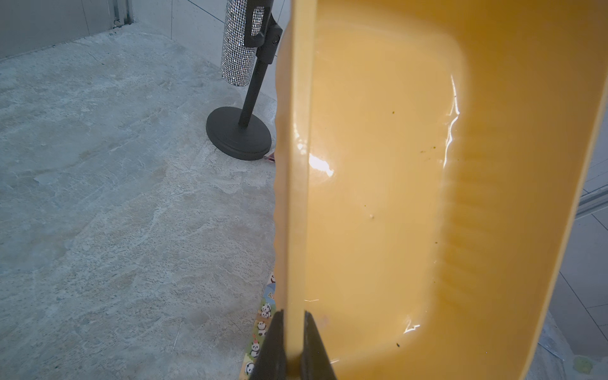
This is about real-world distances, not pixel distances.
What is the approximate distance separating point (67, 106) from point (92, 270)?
210 mm

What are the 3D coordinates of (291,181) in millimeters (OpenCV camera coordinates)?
(-2, -4, 64)

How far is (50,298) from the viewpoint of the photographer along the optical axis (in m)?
0.166

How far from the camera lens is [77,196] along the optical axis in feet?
0.700

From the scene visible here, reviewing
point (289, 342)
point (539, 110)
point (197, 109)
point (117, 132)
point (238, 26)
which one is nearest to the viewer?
point (289, 342)

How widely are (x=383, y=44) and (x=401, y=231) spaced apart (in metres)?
0.123

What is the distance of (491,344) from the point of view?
0.155 meters

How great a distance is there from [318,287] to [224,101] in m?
0.372

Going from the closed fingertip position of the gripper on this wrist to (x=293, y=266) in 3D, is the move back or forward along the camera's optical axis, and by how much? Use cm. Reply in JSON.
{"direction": "back", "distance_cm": 2.8}

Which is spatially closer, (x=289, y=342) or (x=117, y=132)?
(x=289, y=342)

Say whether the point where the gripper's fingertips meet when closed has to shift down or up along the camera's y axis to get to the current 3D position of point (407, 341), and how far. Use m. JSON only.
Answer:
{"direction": "down", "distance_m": 0.063}

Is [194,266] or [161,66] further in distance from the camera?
[161,66]

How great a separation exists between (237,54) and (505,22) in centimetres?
22.9

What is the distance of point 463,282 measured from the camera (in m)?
0.168

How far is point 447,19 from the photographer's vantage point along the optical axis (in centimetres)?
13.7

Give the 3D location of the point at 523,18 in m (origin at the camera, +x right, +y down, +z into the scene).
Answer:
(0.133, -0.098, 0.125)

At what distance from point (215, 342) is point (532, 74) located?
300 millimetres

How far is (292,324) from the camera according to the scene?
6.7cm

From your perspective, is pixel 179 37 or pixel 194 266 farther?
pixel 179 37

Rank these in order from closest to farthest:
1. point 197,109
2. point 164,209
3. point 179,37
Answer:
point 164,209
point 197,109
point 179,37

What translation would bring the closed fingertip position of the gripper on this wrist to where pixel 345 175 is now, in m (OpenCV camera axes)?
(0.032, -0.064, 0.047)

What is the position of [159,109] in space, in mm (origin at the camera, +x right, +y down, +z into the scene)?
(-208, -124, 323)

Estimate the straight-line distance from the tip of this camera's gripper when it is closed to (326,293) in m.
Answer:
0.060

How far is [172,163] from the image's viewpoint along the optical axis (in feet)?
0.918

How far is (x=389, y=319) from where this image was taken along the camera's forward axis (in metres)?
0.175

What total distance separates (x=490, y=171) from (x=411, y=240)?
0.231 ft

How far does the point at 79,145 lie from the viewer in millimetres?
242
